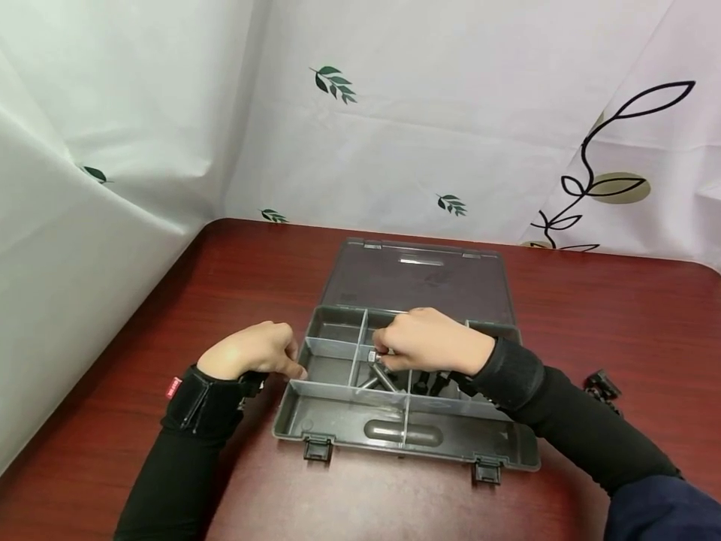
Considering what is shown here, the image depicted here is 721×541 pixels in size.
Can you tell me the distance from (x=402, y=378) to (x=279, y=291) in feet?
0.860

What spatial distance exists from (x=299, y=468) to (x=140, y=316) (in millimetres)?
358

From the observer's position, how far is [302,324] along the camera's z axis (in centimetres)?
55.3

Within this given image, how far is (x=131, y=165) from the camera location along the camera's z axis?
47.2 cm

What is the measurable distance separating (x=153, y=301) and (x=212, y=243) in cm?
15.7

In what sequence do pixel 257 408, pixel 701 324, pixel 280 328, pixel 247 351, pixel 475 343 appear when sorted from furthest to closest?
pixel 701 324 → pixel 257 408 → pixel 280 328 → pixel 247 351 → pixel 475 343

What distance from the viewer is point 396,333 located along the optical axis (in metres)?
0.356

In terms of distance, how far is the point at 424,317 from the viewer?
364 mm

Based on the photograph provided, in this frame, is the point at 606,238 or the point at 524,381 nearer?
the point at 524,381

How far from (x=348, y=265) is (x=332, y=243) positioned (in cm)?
5.8

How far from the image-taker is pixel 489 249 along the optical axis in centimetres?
65.3

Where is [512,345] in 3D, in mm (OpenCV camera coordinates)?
(145, 79, 319)

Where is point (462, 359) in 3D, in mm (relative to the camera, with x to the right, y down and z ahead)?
(96, 93, 320)

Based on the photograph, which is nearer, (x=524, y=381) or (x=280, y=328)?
(x=524, y=381)

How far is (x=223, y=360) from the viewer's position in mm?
356

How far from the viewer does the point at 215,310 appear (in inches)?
22.71

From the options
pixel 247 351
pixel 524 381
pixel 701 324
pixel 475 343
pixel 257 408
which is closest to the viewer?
pixel 524 381

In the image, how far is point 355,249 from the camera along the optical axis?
67.6 centimetres

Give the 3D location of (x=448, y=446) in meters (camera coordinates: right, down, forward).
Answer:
(0.108, 0.239, 0.417)

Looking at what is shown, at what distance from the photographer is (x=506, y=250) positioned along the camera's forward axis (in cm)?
65.2

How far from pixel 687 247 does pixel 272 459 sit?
2.474 feet

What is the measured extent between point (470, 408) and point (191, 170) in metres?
0.524
